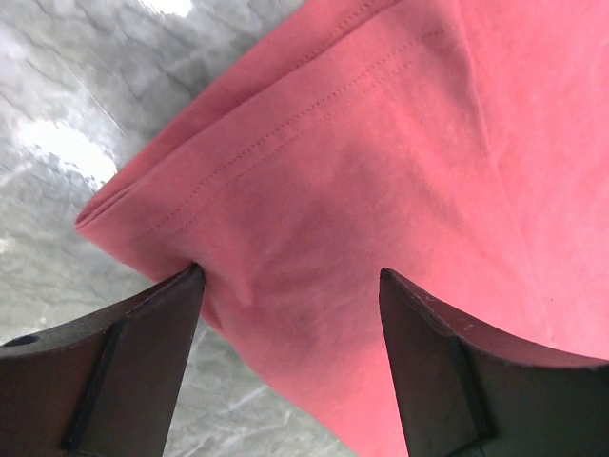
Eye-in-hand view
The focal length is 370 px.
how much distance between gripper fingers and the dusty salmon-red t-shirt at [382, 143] Roughly 6.4 centimeters
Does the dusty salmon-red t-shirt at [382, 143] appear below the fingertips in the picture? No
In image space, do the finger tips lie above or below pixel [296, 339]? Above
